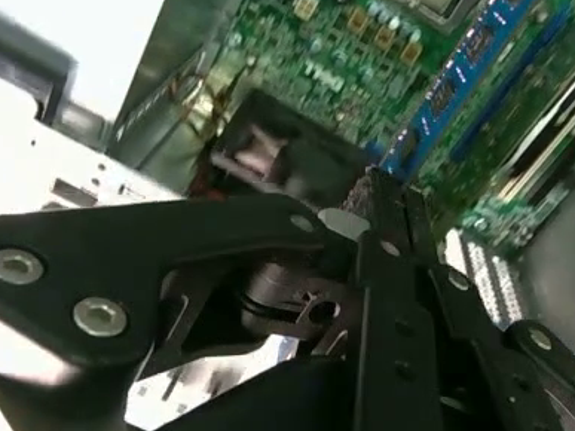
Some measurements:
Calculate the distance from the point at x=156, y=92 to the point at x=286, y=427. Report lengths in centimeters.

25.0 centimeters

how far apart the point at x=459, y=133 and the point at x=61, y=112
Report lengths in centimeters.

23.8 centimeters

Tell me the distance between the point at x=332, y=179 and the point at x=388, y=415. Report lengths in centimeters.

22.1 centimeters

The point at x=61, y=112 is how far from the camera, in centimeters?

24.9 centimeters

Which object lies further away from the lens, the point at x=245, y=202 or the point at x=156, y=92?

The point at x=156, y=92

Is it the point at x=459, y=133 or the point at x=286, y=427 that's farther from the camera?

The point at x=459, y=133

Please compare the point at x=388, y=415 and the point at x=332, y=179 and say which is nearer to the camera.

The point at x=388, y=415

